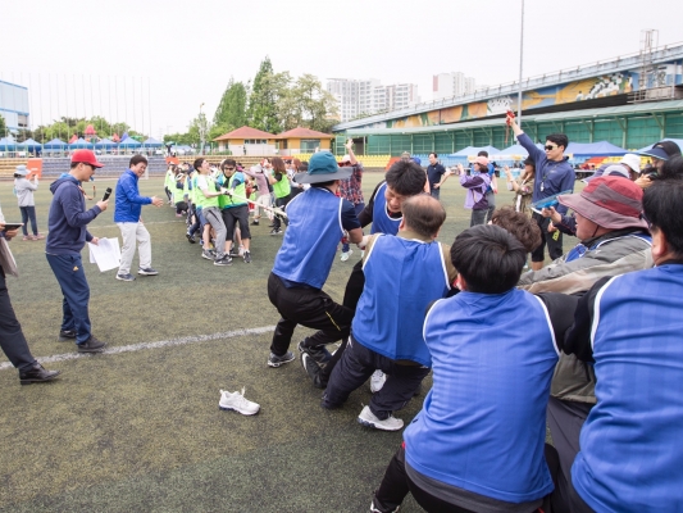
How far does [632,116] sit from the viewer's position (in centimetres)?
4122

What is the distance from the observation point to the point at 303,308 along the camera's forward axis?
4239mm

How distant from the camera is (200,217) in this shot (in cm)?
1073

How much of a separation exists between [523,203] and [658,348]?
7358mm

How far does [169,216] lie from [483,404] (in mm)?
16337

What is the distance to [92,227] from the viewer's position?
14056 millimetres

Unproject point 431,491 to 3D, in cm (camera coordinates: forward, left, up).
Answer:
(213, -37, -96)

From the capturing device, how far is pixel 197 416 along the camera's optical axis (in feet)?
13.3

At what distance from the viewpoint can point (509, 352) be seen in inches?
81.1

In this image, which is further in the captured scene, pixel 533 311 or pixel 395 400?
pixel 395 400

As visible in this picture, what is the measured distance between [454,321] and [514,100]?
5779 cm

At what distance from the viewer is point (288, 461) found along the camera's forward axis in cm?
344

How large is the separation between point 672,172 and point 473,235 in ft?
2.53

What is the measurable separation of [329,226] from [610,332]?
277 cm

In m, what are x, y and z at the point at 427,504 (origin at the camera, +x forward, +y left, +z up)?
(2.19, -0.36, -1.04)

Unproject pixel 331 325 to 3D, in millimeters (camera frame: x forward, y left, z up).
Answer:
(4335, 84, -565)

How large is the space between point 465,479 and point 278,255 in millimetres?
2695

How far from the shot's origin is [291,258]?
14.0ft

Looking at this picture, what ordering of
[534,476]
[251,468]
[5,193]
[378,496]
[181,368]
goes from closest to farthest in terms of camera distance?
[534,476], [378,496], [251,468], [181,368], [5,193]

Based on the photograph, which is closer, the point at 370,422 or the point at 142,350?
the point at 370,422

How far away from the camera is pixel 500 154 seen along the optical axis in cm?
4109

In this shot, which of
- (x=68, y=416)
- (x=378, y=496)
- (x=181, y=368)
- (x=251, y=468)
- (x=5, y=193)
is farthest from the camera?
(x=5, y=193)
